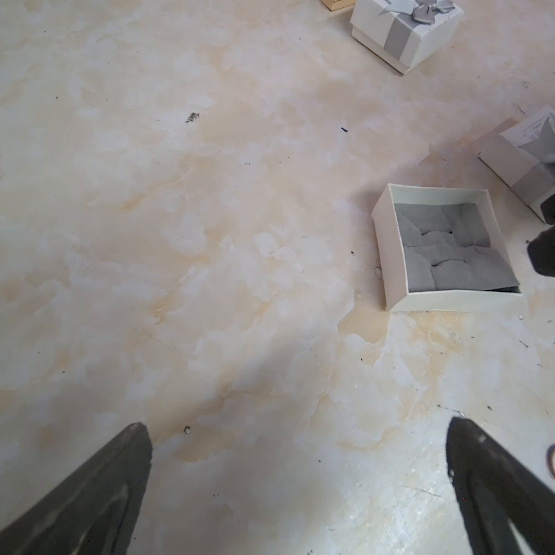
Ignoring sideways offset, the bow box at (404, 29) is ahead of the fingertips along the gripper's axis by 10.5 inches.
Seen from the wrist camera, the bow box at (404, 29) is offset from the fingertips by 3.7 inches to the right.
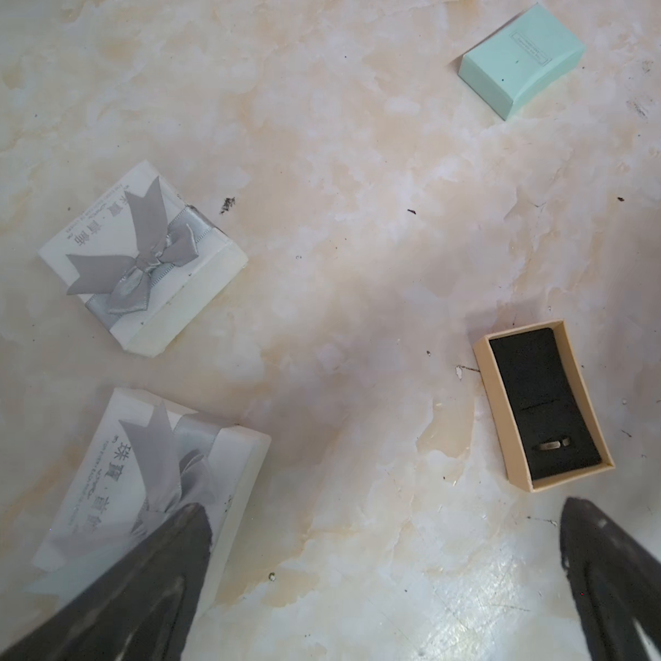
Ignoring sideways offset, the white ribboned box at (99, 232) is ahead of the fingertips along the gripper's axis by 5.2 inches.
Seen from the wrist camera, the mint-green block at (533, 51) is offset from the fingertips by 4.3 inches to the right.
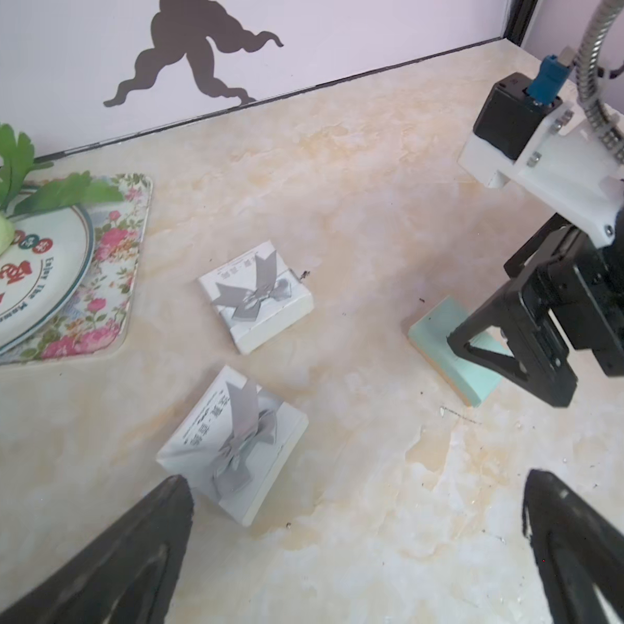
Ignoring sideways offset, the white box at (258, 295) is ahead of the fingertips along the gripper's axis by 8.1 inches.
Seen from the wrist camera, the grey bow at (255, 425) is offset from the fingertips by 2.7 inches to the left.
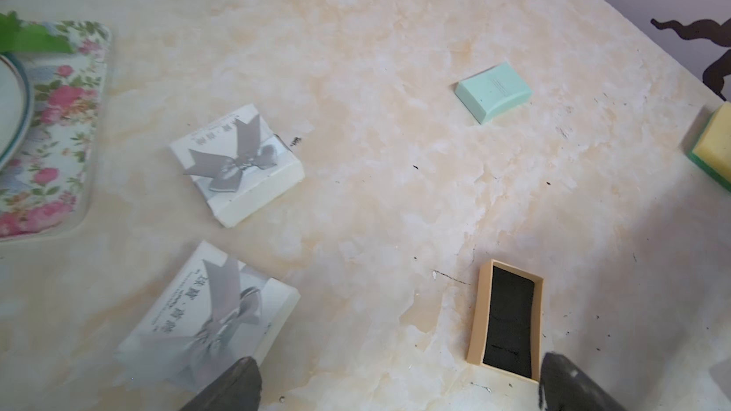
Ignoring sideways offset, the tan box at (509, 332) is ahead of the fingertips along the gripper's axis by 4.2 inches.
Seen from the wrist camera, the tan box at (509, 332) is offset from the fingertips by 3.6 inches to the right.
